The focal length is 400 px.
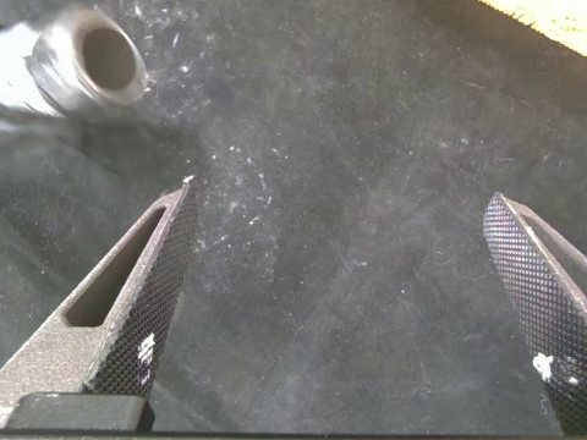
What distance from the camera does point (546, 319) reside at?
88 millimetres

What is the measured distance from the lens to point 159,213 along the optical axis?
12.3 centimetres

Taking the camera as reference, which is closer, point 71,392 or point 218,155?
point 71,392

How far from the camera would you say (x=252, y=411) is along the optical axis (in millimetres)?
281

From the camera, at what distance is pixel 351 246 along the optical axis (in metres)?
0.259

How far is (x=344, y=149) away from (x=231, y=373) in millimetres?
175

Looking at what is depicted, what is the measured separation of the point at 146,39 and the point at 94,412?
0.282 m

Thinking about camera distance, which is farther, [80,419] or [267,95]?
[267,95]

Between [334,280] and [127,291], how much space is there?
0.181 meters

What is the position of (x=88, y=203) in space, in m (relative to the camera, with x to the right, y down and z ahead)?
(-0.154, -0.012, 0.305)

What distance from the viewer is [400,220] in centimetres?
25.0

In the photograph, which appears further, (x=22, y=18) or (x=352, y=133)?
(x=22, y=18)

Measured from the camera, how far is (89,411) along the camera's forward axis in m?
0.070

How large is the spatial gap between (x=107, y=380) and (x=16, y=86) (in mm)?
200

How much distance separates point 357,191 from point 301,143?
4.9cm

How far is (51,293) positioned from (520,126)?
349 mm

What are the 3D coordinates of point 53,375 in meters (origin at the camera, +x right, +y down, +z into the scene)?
(-0.045, 0.030, 0.076)

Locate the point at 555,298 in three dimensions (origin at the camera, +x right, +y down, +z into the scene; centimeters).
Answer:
(5.8, 1.7, 8.5)

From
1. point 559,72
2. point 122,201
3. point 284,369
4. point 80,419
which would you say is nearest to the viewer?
point 80,419

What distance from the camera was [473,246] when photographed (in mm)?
240

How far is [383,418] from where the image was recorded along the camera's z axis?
25.9 centimetres

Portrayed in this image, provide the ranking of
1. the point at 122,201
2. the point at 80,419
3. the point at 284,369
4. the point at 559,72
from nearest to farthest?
the point at 80,419, the point at 559,72, the point at 284,369, the point at 122,201

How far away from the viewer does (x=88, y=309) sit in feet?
0.306
